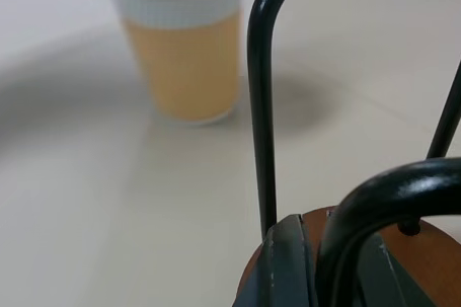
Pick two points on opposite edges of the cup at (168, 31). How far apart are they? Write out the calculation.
Real size ~ 6.3 cm
Opposite edges: (124, 30), (240, 35)
Size in pixels = sqrt((240 - 124)**2 + (35 - 30)**2) = 116 px
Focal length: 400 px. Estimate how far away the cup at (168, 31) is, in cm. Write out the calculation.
Distance = focal length * real size / size in pixels = 400 * 6.3 / 116 = 21.7 cm
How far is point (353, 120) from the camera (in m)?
0.25
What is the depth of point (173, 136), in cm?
24.5
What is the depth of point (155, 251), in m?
0.18
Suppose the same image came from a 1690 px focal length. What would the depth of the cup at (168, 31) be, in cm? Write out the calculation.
Distance = focal length * real size / size in pixels = 1690 * 6.3 / 116 = 91.8 cm
